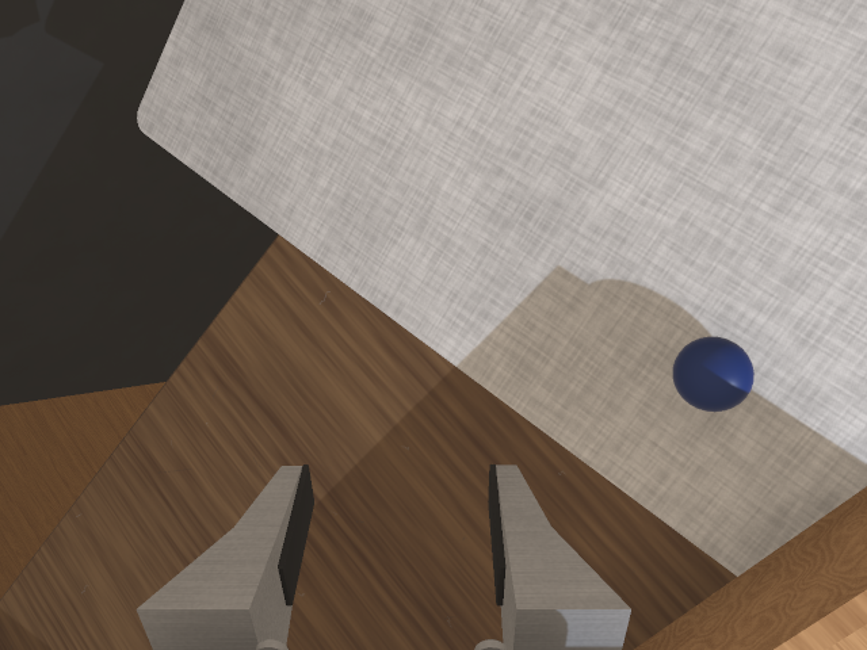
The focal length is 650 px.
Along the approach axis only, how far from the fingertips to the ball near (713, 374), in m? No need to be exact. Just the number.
0.07
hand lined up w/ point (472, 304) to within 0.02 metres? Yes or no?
No.
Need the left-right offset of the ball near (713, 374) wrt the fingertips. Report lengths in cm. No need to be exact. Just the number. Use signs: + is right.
+10
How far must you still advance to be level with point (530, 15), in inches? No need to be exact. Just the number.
7
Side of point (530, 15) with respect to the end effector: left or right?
right
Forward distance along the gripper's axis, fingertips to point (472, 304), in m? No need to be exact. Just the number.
0.13
